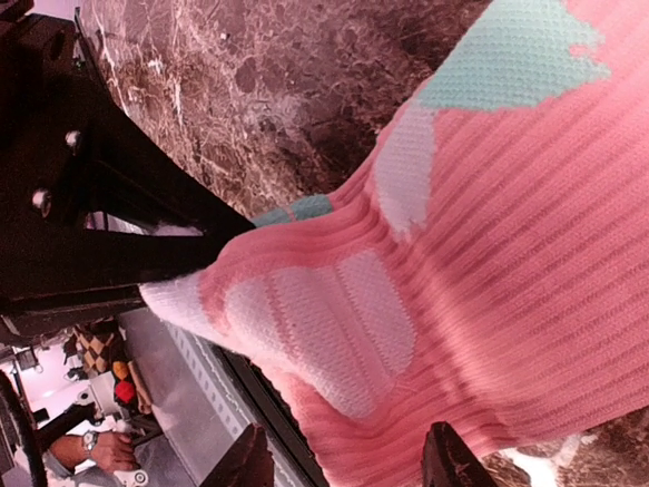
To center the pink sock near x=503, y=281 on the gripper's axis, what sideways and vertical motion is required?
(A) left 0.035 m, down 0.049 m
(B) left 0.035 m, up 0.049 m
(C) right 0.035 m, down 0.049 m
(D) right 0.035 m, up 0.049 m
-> D
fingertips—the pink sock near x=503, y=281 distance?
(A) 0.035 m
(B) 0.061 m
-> B
